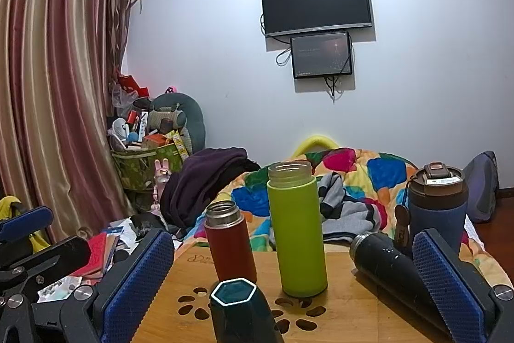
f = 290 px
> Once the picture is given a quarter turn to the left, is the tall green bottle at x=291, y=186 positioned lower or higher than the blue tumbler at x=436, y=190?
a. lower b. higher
a. lower
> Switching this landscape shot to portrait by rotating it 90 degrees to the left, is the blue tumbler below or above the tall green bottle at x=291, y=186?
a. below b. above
b. above
